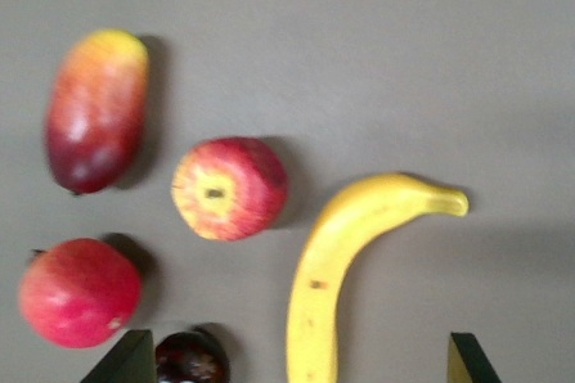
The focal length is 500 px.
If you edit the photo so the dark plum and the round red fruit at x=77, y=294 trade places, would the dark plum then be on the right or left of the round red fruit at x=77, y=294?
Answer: left
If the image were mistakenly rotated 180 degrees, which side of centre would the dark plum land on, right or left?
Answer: right
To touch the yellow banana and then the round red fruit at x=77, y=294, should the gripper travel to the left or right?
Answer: left
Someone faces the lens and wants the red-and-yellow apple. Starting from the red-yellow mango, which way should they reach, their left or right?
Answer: left
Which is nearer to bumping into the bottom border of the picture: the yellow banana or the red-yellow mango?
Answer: the yellow banana
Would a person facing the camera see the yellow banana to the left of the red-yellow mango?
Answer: yes
